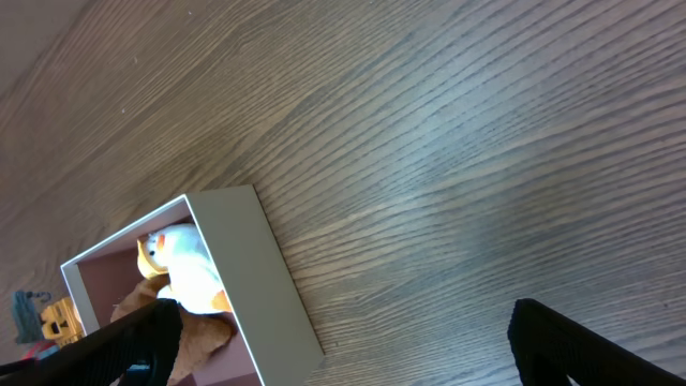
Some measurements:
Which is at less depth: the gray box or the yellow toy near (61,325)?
the gray box
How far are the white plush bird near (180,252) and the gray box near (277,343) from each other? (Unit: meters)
approximately 0.124 metres
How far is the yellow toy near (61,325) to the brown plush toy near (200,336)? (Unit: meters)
approximately 0.213 metres
